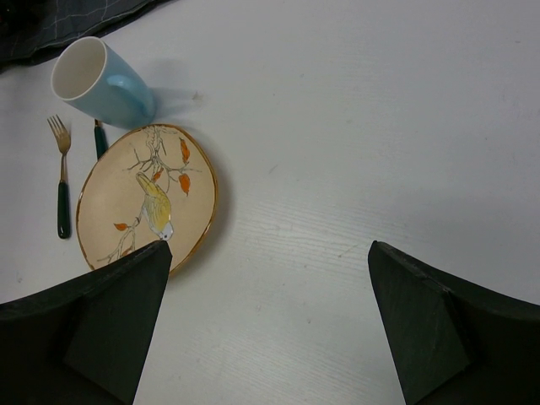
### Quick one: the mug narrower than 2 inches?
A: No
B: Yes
A

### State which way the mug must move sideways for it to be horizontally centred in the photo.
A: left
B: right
B

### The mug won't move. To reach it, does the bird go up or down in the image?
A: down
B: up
B

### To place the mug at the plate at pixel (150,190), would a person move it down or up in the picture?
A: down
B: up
A

